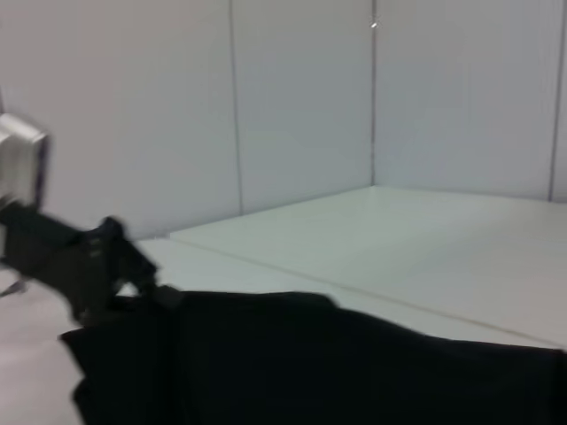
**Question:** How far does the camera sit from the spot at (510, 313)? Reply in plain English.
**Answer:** In this image, the depth of the spot at (510, 313) is roughly 51.2 cm.

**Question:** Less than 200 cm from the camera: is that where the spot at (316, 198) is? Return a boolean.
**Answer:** true

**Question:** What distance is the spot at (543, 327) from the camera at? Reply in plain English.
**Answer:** The distance between the lens and the spot at (543, 327) is 47.9 cm.

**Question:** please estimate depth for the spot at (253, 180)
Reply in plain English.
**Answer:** The distance between the camera and the spot at (253, 180) comes out to 104.5 cm.

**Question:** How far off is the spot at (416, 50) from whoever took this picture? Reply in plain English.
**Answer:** The spot at (416, 50) has a depth from the camera of 113.8 cm.

